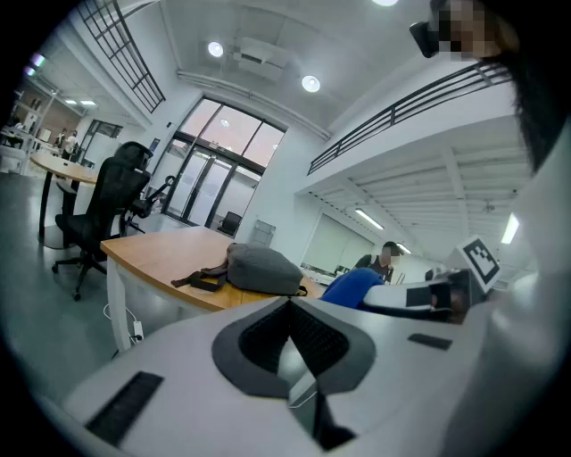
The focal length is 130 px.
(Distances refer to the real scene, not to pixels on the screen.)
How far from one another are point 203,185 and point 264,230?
2525 millimetres

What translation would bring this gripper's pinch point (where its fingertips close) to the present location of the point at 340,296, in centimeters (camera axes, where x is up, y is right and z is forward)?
(-2.6, 5.4, 3.3)

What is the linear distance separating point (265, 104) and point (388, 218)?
557.7 centimetres

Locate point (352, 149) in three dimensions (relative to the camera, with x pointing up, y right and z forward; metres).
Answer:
(1.432, 1.165, 2.068)

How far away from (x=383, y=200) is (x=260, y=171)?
148.93 inches

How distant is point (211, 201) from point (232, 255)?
14.015 feet

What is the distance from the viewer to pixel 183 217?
3738 millimetres

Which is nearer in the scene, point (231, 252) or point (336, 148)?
point (231, 252)

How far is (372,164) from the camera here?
1.69 metres

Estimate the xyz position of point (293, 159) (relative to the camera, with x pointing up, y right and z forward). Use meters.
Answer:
(2.434, 0.220, 4.359)

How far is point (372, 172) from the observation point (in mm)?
2178

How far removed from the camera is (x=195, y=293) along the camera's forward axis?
0.32 meters

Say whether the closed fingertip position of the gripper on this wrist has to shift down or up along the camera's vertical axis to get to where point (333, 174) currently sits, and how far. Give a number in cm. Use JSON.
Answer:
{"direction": "up", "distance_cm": 113.7}

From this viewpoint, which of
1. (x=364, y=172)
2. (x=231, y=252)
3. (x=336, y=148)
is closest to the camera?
(x=231, y=252)

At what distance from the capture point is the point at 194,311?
28.7 centimetres

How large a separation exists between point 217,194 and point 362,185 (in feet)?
13.71

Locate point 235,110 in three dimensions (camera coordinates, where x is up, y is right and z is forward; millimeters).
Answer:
(4519, -1952, 3930)

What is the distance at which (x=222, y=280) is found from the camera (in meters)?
0.44

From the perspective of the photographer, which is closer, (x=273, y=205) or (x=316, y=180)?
(x=316, y=180)

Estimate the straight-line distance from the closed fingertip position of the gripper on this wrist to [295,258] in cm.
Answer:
458.2

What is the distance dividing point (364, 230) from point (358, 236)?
39.7 cm

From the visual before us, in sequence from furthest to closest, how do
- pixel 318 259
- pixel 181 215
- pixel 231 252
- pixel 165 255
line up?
pixel 318 259 → pixel 181 215 → pixel 231 252 → pixel 165 255

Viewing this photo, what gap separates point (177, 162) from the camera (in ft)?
11.62

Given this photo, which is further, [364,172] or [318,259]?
[318,259]

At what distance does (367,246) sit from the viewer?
566.6cm

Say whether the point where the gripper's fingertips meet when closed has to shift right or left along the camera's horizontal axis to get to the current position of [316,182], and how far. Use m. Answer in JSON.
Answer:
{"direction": "right", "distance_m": 0.684}

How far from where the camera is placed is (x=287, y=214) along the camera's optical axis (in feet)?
14.50
